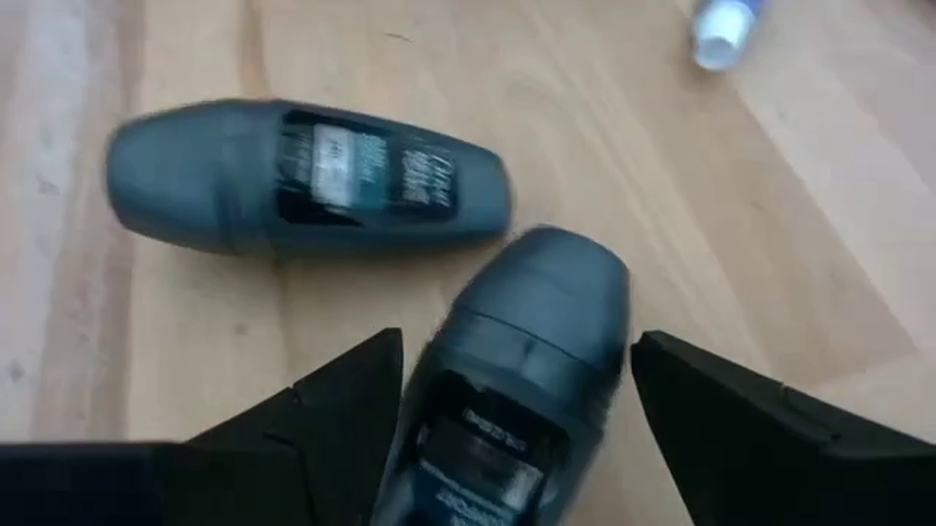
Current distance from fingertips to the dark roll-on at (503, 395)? ~1.8 centimeters
